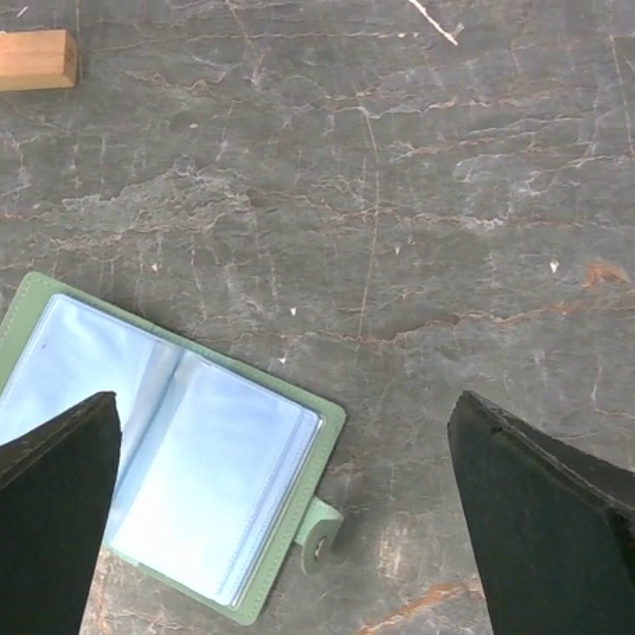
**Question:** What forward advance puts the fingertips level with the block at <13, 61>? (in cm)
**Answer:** 22.0 centimeters

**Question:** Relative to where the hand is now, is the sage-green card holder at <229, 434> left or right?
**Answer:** left

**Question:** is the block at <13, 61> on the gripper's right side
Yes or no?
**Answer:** no

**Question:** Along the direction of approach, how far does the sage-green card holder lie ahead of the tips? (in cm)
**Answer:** 5.5 centimeters

